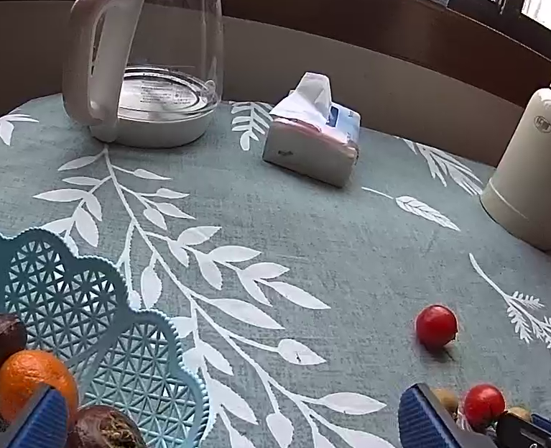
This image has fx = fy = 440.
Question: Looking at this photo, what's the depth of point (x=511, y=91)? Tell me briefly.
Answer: Roughly 72.3cm from the viewpoint.

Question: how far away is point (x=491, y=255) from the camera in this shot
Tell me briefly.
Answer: Approximately 41.8cm.

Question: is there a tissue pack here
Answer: Yes.

